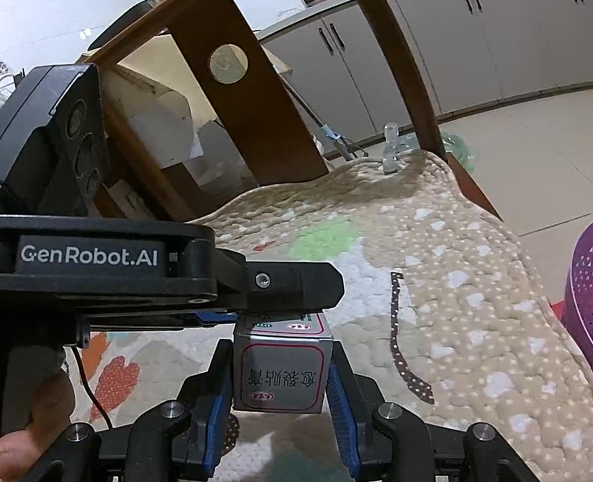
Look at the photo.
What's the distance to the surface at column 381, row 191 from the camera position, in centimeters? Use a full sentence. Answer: Seen from the camera, the surface at column 381, row 191 lies at a depth of 37.9 centimeters.
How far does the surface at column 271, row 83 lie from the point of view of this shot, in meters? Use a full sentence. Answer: From where the picture was taken, the surface at column 271, row 83 is about 0.348 meters away.
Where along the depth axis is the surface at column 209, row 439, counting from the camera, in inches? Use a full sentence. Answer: The surface at column 209, row 439 sits 2.7 inches from the camera.
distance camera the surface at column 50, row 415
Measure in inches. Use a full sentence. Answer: Relative to the camera, the surface at column 50, row 415 sits at a depth of 2.9 inches.
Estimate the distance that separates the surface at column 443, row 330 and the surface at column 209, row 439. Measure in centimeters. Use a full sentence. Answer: The distance from the surface at column 443, row 330 to the surface at column 209, row 439 is 17.6 centimeters.
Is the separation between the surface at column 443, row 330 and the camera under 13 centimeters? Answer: No
